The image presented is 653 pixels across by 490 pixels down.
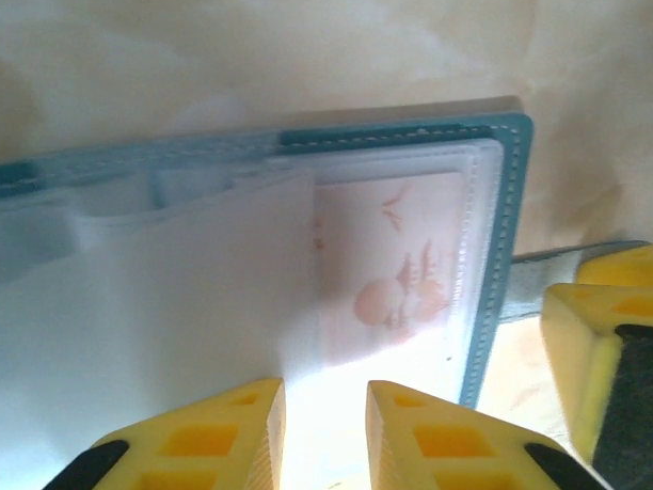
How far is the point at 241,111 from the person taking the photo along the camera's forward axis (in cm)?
7.9

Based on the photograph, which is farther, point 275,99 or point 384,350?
point 384,350

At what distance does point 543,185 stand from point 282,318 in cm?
7.5

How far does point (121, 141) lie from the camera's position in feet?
0.25

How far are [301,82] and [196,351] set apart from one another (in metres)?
0.06

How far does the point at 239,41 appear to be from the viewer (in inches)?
2.91

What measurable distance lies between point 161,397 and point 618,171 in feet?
0.43

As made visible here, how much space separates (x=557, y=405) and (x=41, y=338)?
0.17m

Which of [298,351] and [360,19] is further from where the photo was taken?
[298,351]

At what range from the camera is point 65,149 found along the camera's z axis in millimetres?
73

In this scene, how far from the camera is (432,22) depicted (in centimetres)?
8.2

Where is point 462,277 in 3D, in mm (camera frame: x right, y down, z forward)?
(36, 9, 113)

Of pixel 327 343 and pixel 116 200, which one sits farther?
pixel 327 343

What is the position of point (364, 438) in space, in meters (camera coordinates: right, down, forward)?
(0.012, 0.061, 0.131)

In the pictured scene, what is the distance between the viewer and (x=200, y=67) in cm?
7.4

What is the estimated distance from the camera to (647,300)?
92 millimetres

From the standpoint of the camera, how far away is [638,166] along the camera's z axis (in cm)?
11.6

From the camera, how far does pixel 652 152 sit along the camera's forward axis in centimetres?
11.5

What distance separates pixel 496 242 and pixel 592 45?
0.05 metres

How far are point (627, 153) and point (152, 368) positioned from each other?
0.13 m

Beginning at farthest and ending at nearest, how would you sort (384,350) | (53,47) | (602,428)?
1. (384,350)
2. (602,428)
3. (53,47)

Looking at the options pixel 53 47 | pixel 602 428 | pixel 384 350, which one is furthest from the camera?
pixel 384 350

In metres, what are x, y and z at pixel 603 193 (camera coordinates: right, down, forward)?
(0.077, -0.014, 0.117)
